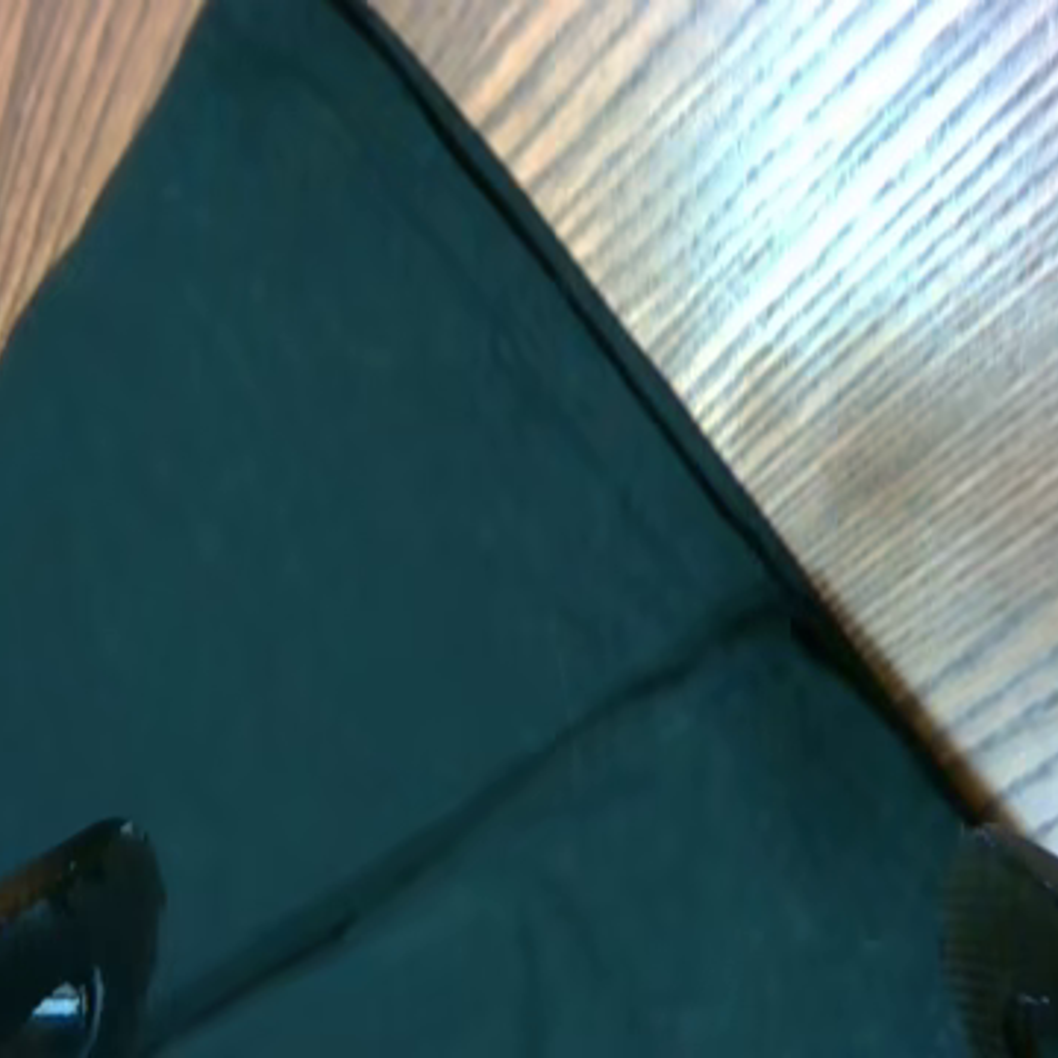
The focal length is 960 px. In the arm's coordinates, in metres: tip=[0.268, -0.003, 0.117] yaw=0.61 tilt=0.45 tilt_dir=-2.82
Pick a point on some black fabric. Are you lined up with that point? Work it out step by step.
Black fabric: pixel (336, 598)
Going straight down, the gripper lands at: (798, 530)
Gap right in the image ≈ -0.125 m
Gap up in the image ≈ -0.038 m
Image right, in the arm's axes = (cos(yaw), sin(yaw)) = (cos(0.61), sin(0.61)) = (0.820, 0.573)
Image up, in the arm's axes = (-sin(yaw), cos(yaw)) = (-0.573, 0.820)
Move = gap right · image right + gap up · image up = -0.125 · (0.820, 0.573) + (-0.038) · (-0.573, 0.820) = (-0.081, -0.103) m
Target = tip + move = (0.268, -0.003) + (-0.081, -0.103) = (0.187, -0.106) m
Length of the move = √((-0.081)² + (-0.103)²) = 0.131 m
Lined up (within 0.02 m)? 0.131 ≥ 0.02, so no
